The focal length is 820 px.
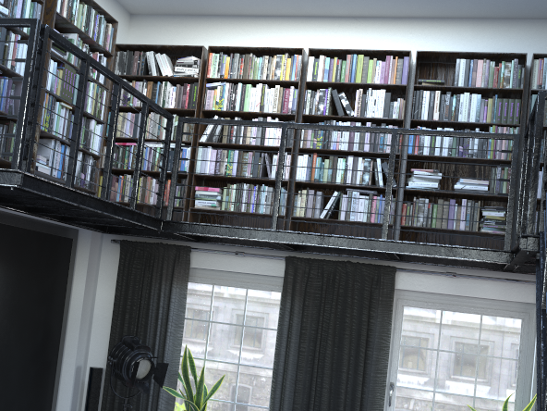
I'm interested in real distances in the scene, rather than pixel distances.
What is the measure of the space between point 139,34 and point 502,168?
3.51m

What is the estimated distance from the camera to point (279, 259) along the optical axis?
7.14 meters

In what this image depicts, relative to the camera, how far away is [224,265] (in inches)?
285

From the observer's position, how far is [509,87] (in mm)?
6661

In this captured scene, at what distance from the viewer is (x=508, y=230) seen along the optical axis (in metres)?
5.86

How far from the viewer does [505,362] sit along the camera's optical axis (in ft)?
22.2

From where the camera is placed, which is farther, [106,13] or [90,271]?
[90,271]

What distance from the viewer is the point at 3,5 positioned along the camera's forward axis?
5238mm

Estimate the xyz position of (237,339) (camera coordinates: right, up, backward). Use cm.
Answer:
(-32, -119, -727)

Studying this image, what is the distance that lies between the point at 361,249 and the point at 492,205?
1.40m

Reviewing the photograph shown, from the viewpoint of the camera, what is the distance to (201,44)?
758 cm

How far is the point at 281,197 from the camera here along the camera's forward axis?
273 inches

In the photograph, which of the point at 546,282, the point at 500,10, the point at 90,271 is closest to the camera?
the point at 546,282

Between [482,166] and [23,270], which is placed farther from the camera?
[482,166]

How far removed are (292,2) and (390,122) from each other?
1.33 m

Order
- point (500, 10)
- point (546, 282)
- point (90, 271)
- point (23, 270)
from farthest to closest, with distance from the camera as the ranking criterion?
point (90, 271) → point (500, 10) → point (23, 270) → point (546, 282)

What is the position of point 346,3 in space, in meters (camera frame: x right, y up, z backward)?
(0.60, 1.69, -6.98)

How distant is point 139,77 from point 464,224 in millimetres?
3131

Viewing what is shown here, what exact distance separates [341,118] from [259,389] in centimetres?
245

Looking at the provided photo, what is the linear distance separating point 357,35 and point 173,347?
317 centimetres

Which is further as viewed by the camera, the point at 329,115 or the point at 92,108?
the point at 329,115

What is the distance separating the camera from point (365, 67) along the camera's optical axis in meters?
6.95

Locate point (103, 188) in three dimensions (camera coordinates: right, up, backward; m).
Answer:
(-1.13, 0.11, -5.39)
